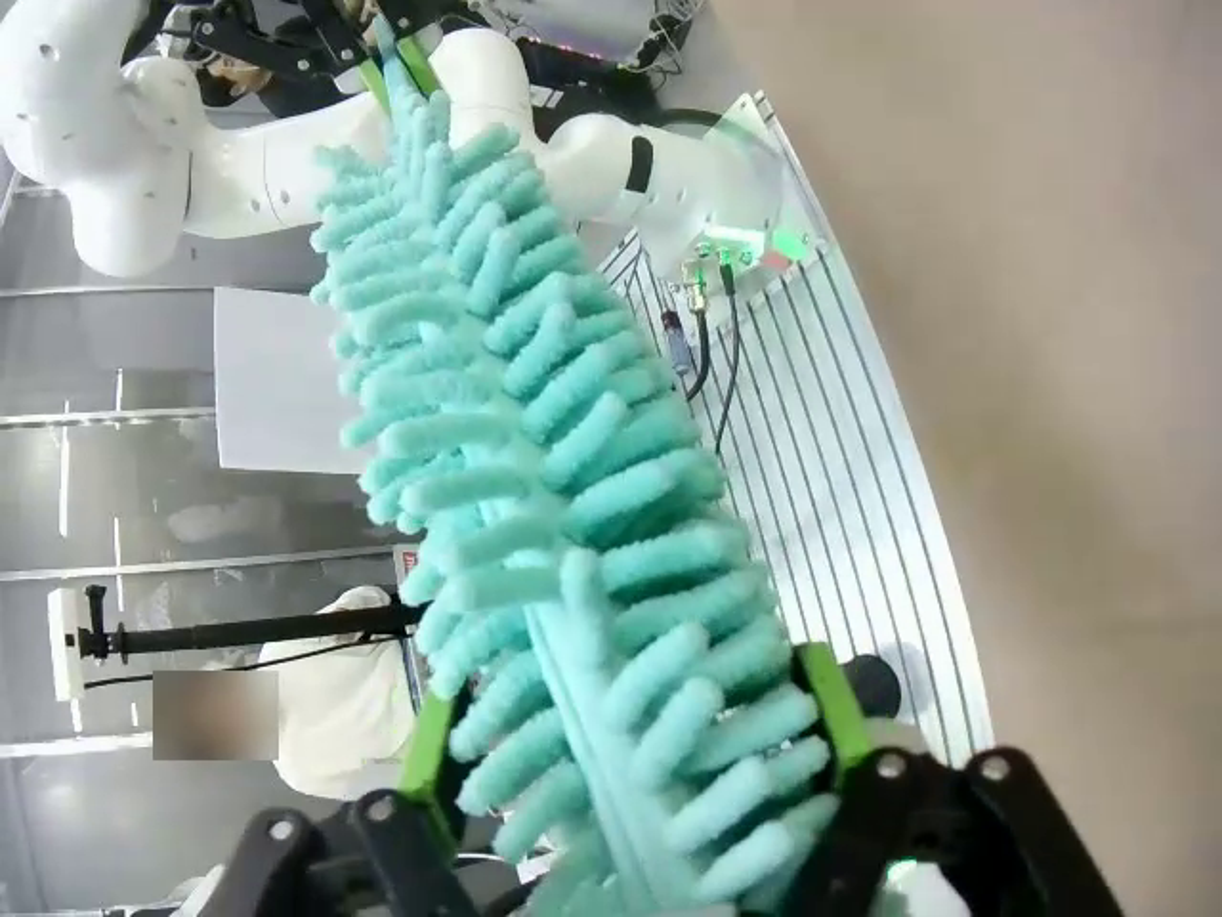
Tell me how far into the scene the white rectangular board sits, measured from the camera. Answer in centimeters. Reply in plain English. It's roughly 77.6 cm from the lens.
